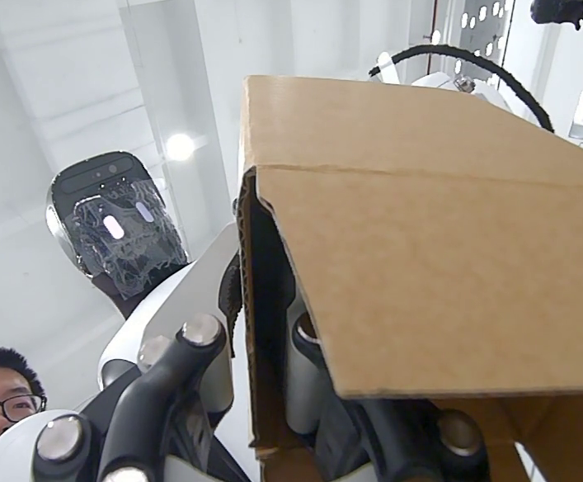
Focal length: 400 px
The depth at pixel (52, 68) is 2.75 meters.
From the viewpoint of this photo, pixel (199, 190) is 4.47 meters away.
Between pixel (6, 143) and pixel (494, 10), the distance is 6.59 meters.
From the lens, pixel (538, 2) is about 2.00 meters away.
Pixel (524, 28) is at a depth of 5.57 meters.
